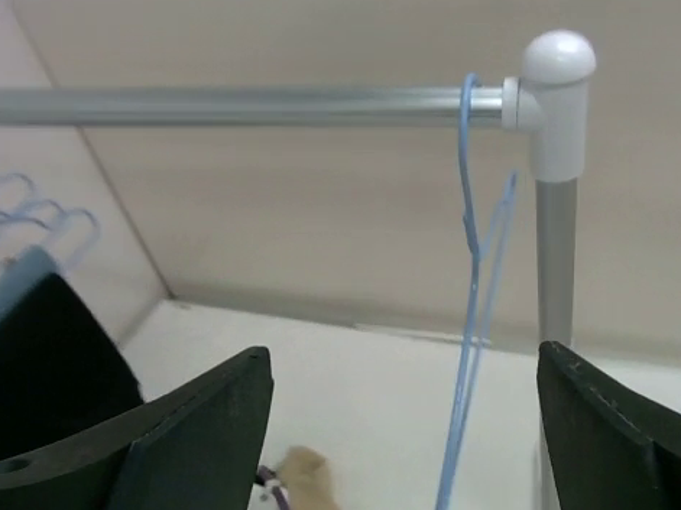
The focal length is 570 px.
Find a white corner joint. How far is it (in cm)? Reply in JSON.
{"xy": [544, 101], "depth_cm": 23.5}
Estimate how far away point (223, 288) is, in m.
1.082
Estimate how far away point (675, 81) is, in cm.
59.5
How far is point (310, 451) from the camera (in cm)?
78.4
